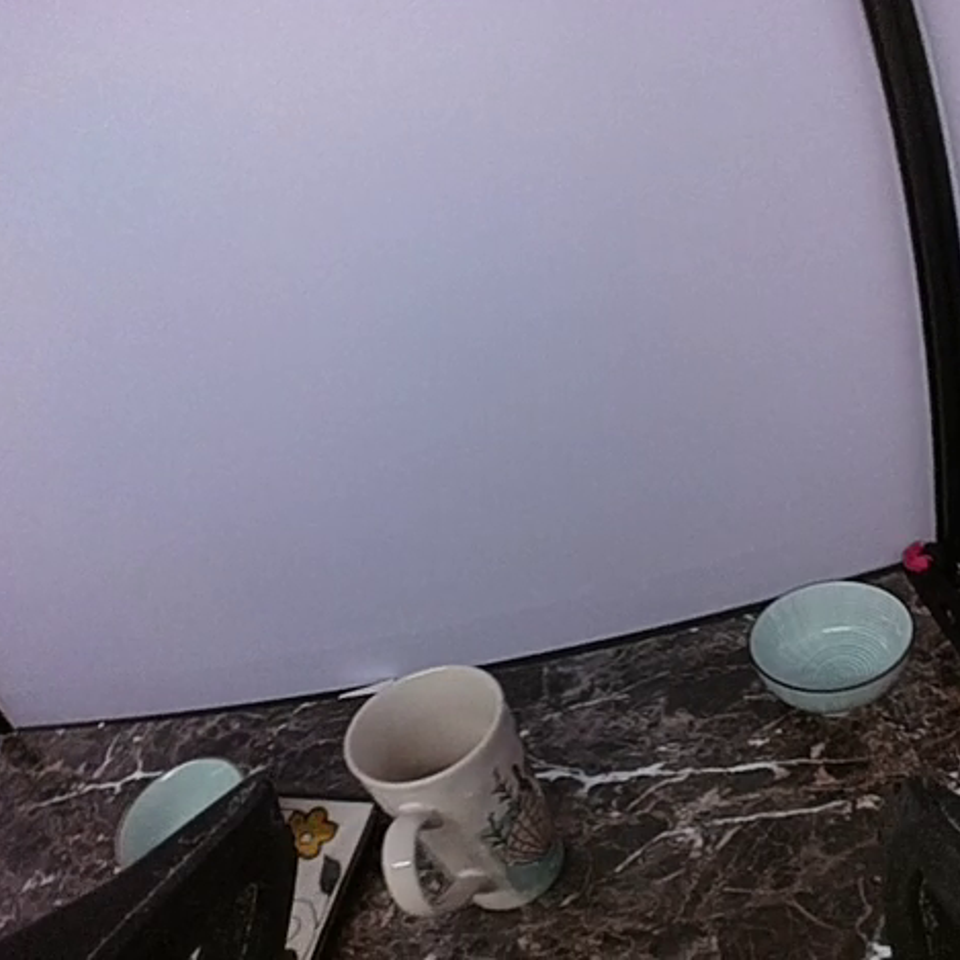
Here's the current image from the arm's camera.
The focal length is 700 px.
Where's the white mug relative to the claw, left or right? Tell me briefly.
Left, as far as I can tell.
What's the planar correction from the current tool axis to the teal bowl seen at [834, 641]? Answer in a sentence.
Move the gripper 17.5 cm to the right and 22.3 cm down.
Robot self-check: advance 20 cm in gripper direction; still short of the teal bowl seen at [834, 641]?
Yes
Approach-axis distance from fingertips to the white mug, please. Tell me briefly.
About 21.2 cm, forward only.
